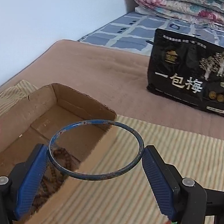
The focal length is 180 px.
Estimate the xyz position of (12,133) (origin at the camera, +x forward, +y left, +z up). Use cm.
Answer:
(30.1, 19.2, -4.5)

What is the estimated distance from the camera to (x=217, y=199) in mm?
71

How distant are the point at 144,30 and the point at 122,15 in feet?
1.175

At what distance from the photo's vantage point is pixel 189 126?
1.118ft

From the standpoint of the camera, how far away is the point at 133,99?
15.82 inches

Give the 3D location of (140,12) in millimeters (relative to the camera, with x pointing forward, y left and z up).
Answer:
(997, -201, 634)

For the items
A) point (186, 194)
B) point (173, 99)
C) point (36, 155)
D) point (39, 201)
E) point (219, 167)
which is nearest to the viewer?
point (186, 194)

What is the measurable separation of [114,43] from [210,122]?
0.468m

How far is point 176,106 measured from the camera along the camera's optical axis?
38.3cm

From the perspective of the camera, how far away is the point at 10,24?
16.10 inches

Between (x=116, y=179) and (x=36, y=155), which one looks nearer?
(x=36, y=155)

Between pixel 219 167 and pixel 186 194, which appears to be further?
pixel 219 167

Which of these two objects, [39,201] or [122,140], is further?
[122,140]

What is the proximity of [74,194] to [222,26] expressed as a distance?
3.711 feet

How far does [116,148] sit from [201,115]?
209 mm

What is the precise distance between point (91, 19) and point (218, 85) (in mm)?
667

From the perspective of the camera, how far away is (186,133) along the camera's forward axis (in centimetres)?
32.2

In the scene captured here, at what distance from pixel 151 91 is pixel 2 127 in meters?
0.339

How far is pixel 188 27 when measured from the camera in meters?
0.835

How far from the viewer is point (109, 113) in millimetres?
289

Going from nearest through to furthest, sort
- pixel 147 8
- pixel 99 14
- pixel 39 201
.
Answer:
pixel 39 201 < pixel 99 14 < pixel 147 8

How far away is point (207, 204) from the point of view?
69mm

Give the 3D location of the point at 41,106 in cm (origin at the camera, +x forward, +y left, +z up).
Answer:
(34.6, 14.6, 1.0)
